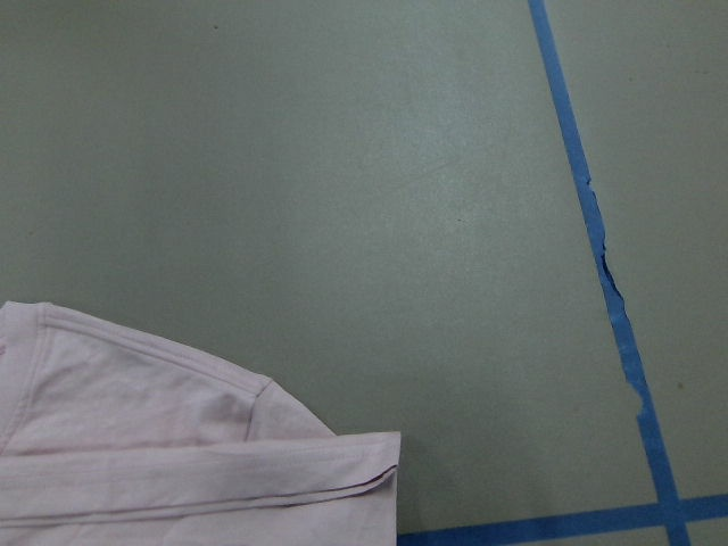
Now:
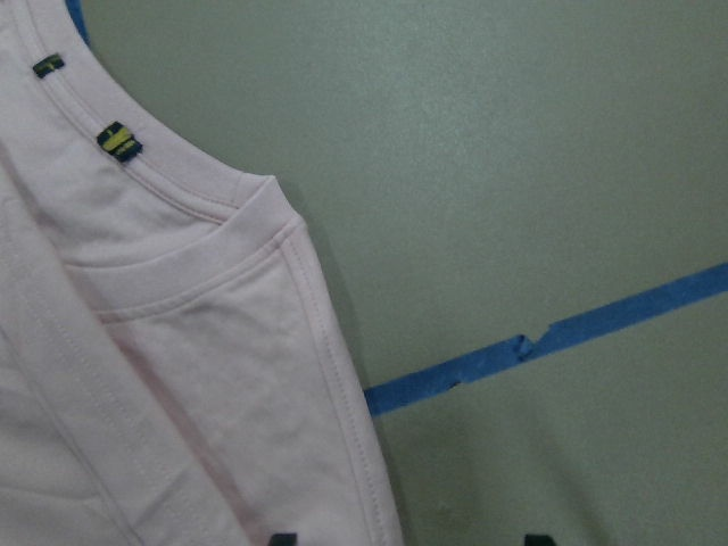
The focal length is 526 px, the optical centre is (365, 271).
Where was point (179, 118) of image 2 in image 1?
out of view
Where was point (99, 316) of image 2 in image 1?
out of view
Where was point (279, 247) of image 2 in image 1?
out of view
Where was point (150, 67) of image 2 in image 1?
out of view
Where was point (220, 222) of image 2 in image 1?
out of view
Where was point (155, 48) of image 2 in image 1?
out of view
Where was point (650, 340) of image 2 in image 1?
out of view
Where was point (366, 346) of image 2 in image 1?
out of view
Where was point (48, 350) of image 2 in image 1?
out of view
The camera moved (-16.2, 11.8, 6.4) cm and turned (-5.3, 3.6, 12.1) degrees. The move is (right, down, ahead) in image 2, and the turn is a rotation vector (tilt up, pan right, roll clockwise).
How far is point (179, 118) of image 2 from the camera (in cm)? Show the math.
Same point in image 1: out of view, so can't triangulate
Depth ≈ 21.5 cm
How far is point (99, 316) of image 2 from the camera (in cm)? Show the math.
Same point in image 1: out of view, so can't triangulate
Depth ≈ 19.7 cm
